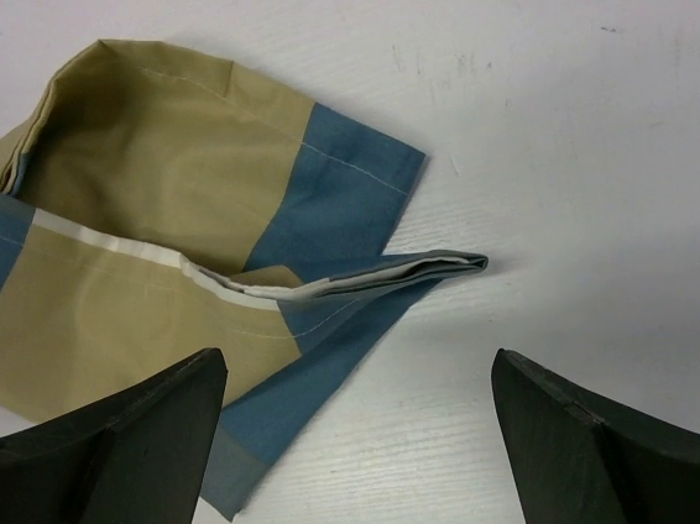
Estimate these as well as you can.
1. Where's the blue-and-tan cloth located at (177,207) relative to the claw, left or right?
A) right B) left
B)
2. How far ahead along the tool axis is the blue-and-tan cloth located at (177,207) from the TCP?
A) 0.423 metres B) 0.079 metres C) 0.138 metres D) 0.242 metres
C)
